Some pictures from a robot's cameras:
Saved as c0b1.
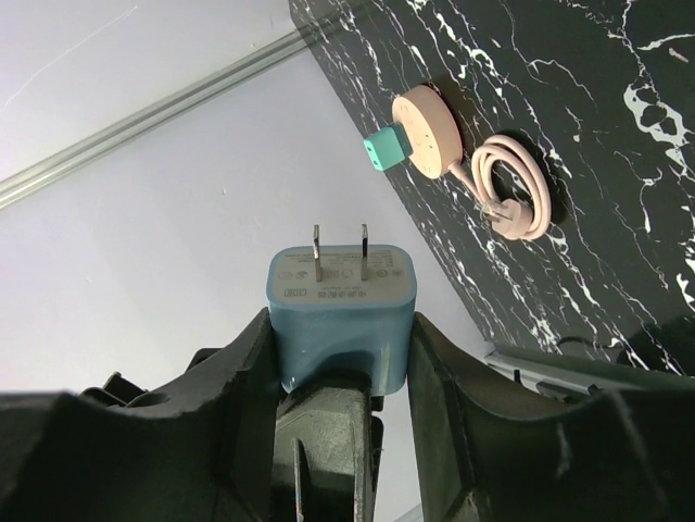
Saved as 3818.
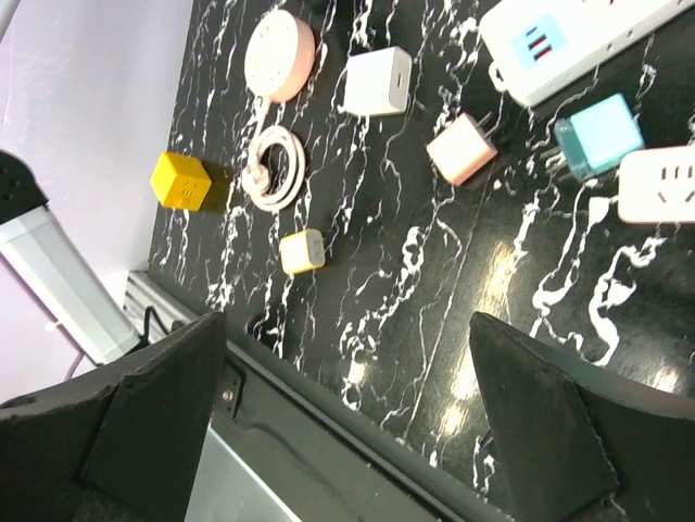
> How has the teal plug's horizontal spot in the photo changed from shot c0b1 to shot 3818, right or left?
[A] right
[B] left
A
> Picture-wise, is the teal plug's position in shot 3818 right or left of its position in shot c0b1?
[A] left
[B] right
B
